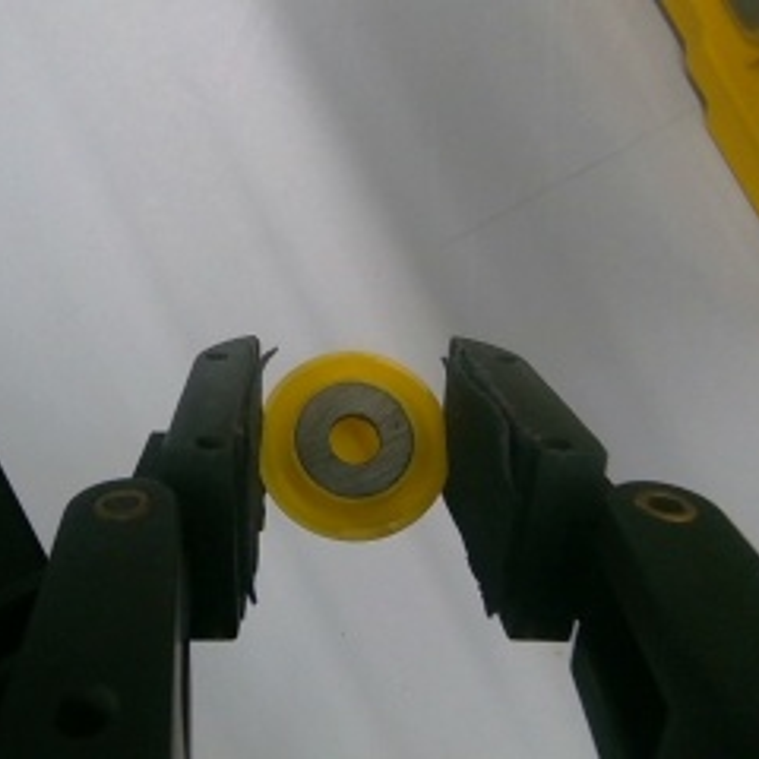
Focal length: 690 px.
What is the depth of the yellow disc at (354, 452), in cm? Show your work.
Actual size: about 2.4 cm
Edges: (354, 352), (354, 539)
Size in pixels = 539 - 352 = 187 px
Depth = focal length * actual size / size in pixels = 690 * 2.4 / 187 = 8.9 cm
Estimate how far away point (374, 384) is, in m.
0.088
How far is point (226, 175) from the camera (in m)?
0.297
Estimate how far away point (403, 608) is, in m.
0.292
